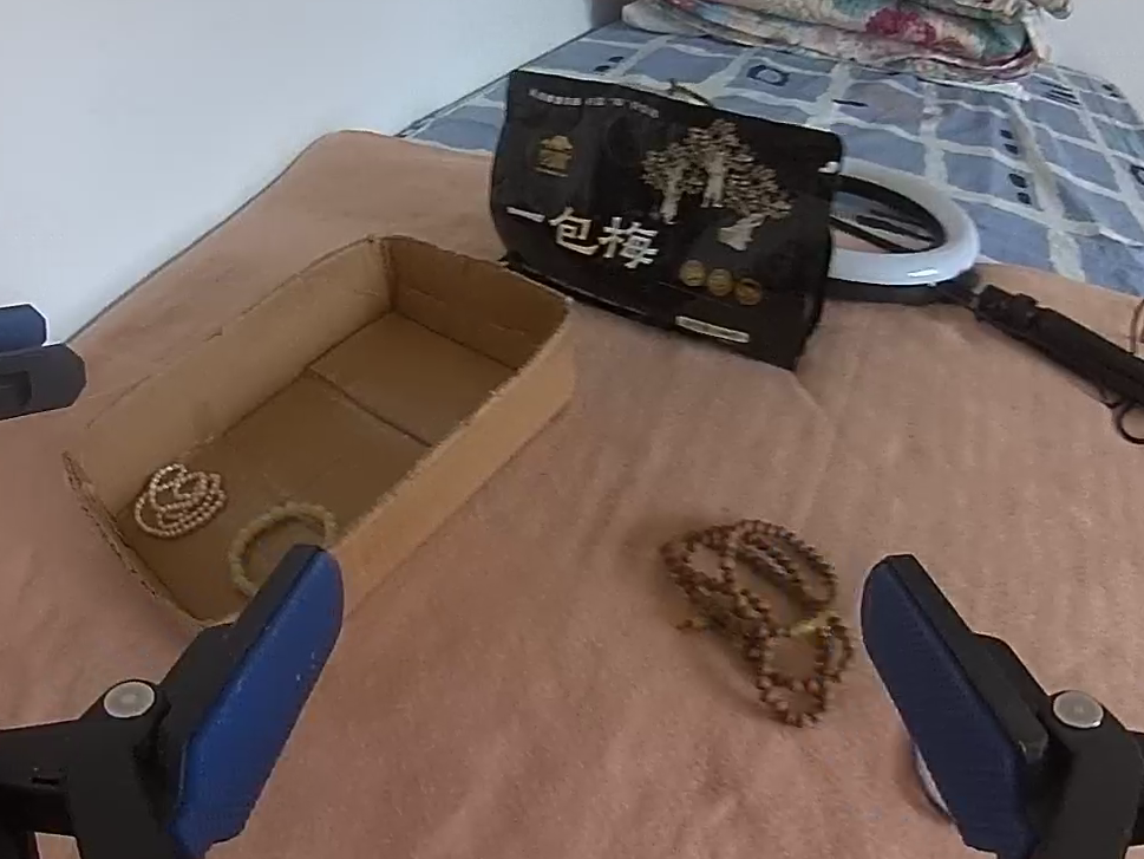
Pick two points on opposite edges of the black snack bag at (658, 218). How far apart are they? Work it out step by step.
Real size ≈ 14.7 cm
Endpoints: (635, 318), (687, 99)
Size in the image = sqrt((687 - 635)^2 + (318 - 99)^2) = 225 px
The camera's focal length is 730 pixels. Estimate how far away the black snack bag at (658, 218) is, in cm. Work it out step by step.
Depth = focal length * real size / size in the image = 730 * 14.7 / 225 = 47.7 cm
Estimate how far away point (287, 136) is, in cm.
66.9
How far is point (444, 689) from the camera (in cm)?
28.7
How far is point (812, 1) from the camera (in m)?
1.018
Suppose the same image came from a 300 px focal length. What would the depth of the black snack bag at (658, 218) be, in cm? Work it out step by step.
Depth = focal length * real size / size in the image = 300 * 14.7 / 225 = 19.6 cm
